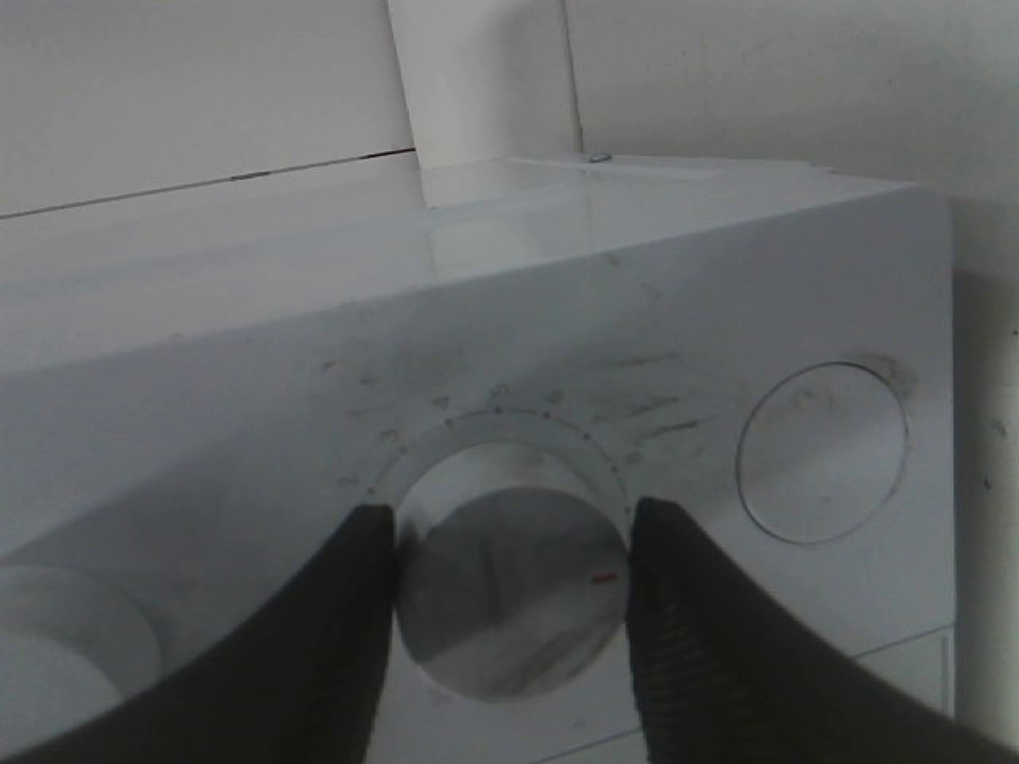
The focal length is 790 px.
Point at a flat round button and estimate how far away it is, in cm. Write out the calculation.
Location: (820, 454)
Opposite edges: (754, 521), (889, 386)
Size in the image = sqrt((889 - 754)**2 + (521 - 386)**2) = 191 px
Real size ~ 3.6 cm
Distance from the camera = focal length * real size / size in the image = 790 * 3.6 / 191 = 14.9 cm
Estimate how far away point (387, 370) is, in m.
0.127
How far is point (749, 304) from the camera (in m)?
0.140
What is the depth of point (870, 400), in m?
0.149
